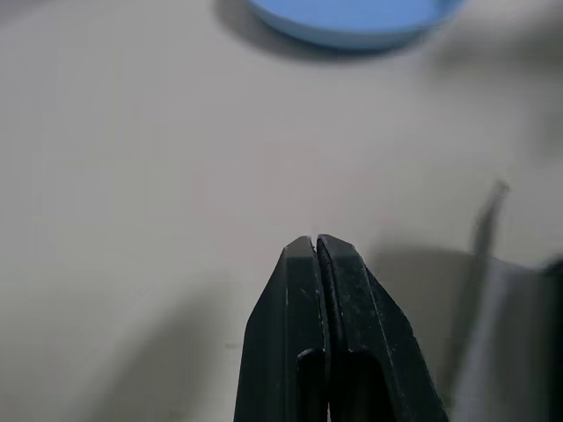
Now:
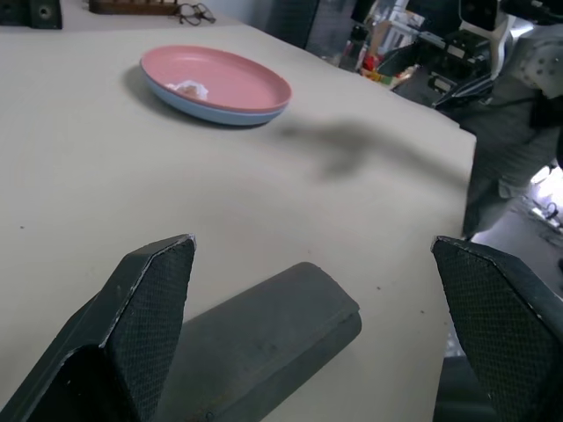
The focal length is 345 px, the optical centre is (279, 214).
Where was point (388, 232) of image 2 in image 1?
out of view
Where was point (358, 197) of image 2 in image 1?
out of view
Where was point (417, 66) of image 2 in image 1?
out of view
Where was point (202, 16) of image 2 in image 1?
out of view
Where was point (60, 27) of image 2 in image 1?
out of view
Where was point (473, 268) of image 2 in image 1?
on the gripper
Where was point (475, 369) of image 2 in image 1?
on the gripper
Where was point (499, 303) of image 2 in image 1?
on the gripper
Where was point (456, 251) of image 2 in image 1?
on the gripper
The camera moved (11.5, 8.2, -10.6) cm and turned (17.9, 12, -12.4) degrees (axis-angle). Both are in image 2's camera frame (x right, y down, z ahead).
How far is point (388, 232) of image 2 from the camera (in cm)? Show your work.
Match in image 1: out of view, so can't triangulate
Estimated depth: about 34.2 cm
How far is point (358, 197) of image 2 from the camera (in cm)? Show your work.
Match in image 1: out of view, so can't triangulate
Estimated depth: about 37.6 cm
